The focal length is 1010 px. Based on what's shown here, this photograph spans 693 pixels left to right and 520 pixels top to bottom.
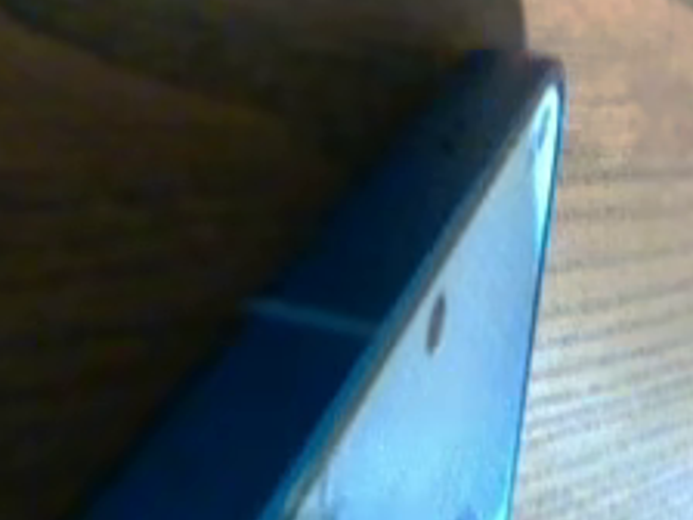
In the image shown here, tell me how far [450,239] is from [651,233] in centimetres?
5.3

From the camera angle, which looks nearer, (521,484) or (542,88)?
(542,88)

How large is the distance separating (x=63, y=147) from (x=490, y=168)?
0.100 ft

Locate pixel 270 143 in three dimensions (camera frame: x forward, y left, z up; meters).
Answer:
(0.075, 0.005, 0.008)

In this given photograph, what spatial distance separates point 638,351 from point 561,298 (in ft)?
0.08

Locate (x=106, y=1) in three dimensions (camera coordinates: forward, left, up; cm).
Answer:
(6.3, 1.4, 1.5)

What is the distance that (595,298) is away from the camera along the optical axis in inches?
4.50

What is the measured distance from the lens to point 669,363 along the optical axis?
135 millimetres

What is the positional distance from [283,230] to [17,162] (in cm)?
2.2

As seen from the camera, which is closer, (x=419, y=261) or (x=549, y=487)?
(x=419, y=261)

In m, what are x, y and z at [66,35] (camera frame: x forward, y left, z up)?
(0.062, 0.016, 0.013)

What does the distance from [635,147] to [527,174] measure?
3.0 centimetres

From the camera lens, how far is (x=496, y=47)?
0.09 metres

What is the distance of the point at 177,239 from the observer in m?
0.07

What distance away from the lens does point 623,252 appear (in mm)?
114

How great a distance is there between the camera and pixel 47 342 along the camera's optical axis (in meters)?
0.07

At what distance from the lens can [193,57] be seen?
6.8 cm

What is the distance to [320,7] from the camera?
7.3 centimetres

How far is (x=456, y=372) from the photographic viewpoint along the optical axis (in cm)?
7.9

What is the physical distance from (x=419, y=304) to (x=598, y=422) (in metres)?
0.07

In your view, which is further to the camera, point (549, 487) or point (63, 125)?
point (549, 487)
